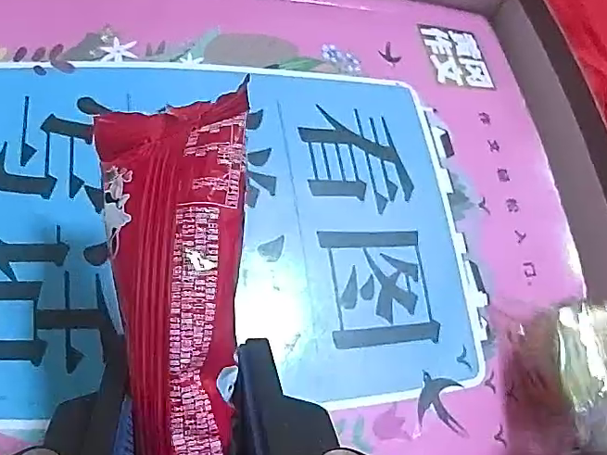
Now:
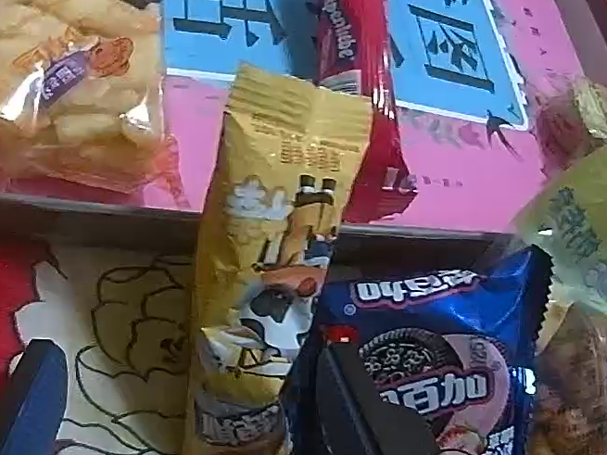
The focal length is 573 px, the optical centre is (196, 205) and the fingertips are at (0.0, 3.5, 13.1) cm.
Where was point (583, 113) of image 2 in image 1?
[564, 375]
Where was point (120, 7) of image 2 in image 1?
out of view
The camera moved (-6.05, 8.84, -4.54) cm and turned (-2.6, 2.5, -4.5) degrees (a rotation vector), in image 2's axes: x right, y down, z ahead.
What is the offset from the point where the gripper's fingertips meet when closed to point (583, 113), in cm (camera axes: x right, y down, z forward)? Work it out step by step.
In image 1: (564, 375)
Lens distortion: too large to triangulate
Depth ≈ 19.7 cm
Right of the camera ≈ 16.1 cm
Down from the camera ≈ -3.8 cm
From the fingertips = (right, down, depth) - fingertips = (16.1, -3.8, 19.7) - (0.0, 3.5, 13.1) = (16.1, -7.3, 6.6) cm
Between the fingers? no
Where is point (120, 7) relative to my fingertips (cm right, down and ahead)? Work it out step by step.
In image 1: out of view, so can't triangulate
Depth ≈ 14.5 cm
Right of the camera ≈ -2.0 cm
Down from the camera ≈ -5.3 cm
From the fingertips = (right, down, depth) - fingertips = (-2.0, -5.3, 14.5) - (0.0, 3.5, 13.1) = (-2.0, -8.8, 1.4) cm
Between the fingers? no
